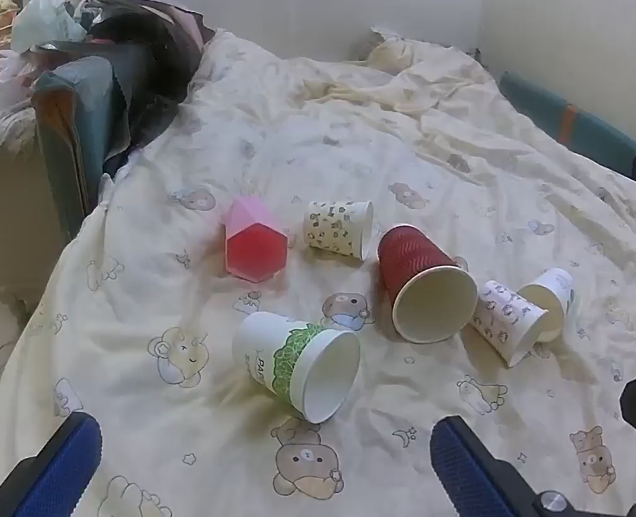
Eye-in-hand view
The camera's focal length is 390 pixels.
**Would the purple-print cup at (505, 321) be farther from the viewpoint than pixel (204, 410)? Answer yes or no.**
Yes

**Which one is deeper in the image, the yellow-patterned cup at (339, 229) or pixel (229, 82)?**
Between pixel (229, 82) and the yellow-patterned cup at (339, 229), the greater distance from the camera belongs to pixel (229, 82).

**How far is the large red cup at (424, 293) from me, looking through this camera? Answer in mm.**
In this image, the depth of the large red cup at (424, 293) is roughly 349 mm.

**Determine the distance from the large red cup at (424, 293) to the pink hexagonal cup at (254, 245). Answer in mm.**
A string stretched from the large red cup at (424, 293) to the pink hexagonal cup at (254, 245) would measure 169 mm.

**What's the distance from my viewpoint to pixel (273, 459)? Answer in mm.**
The picture puts pixel (273, 459) at a depth of 243 mm.

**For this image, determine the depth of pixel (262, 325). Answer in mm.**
The camera sees pixel (262, 325) at a depth of 289 mm.

